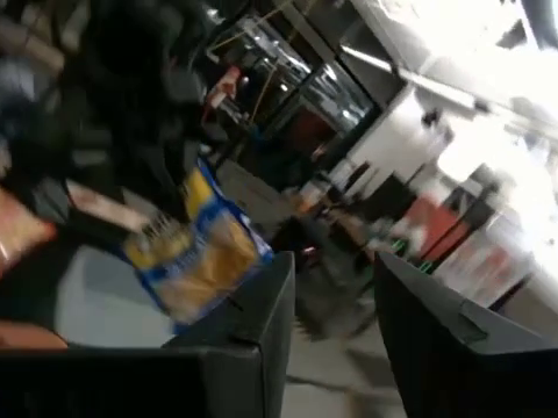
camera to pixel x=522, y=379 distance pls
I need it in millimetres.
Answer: about 44 millimetres
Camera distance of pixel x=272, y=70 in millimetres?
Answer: about 4620 millimetres
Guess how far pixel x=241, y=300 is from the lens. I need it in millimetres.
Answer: about 77 millimetres
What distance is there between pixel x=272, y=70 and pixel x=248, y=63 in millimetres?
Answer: about 304 millimetres
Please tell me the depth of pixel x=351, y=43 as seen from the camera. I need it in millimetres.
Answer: about 4658 millimetres
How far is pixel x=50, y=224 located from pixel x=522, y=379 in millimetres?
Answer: about 713 millimetres
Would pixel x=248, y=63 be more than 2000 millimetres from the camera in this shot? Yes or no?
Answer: yes
